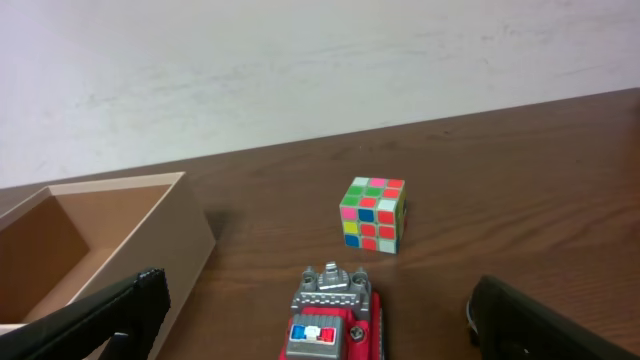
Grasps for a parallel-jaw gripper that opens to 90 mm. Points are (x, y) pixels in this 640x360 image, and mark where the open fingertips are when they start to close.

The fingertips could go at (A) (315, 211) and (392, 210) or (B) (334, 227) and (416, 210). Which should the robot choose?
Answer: B

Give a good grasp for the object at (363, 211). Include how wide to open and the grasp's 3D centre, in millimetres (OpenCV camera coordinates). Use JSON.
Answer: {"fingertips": [[340, 218], [411, 217]], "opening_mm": 75, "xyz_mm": [61, 42, 342]}

